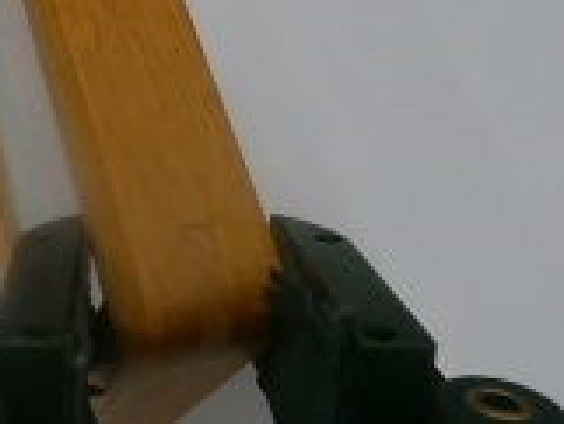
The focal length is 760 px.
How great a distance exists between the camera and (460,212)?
0.27 metres

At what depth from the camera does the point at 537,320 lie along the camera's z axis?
25.7 cm

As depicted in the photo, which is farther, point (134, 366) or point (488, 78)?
point (488, 78)

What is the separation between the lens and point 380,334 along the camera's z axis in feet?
0.26

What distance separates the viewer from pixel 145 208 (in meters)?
0.09

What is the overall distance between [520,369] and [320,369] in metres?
0.18

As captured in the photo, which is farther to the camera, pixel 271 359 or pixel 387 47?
pixel 387 47

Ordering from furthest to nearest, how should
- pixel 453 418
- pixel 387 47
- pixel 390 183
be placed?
1. pixel 387 47
2. pixel 390 183
3. pixel 453 418

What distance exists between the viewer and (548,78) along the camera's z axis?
12.14 inches

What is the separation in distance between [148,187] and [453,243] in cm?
18.0

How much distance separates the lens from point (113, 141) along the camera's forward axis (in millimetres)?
94

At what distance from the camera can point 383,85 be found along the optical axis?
0.28m

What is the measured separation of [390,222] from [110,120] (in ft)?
0.56

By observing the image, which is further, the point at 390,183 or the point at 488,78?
the point at 488,78

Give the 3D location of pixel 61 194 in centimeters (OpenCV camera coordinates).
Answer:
(-3.3, -0.3, 11.2)

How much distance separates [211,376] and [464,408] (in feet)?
0.15

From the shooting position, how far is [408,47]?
29.3 cm

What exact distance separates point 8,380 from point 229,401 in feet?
0.47

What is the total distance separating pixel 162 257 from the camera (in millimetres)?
91

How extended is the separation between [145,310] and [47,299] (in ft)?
0.04

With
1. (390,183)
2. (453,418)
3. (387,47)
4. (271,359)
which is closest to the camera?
(453,418)

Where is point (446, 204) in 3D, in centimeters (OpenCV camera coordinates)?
(5.1, -0.2, 26.6)

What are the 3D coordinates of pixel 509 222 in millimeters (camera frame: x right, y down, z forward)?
(71, 4, 272)
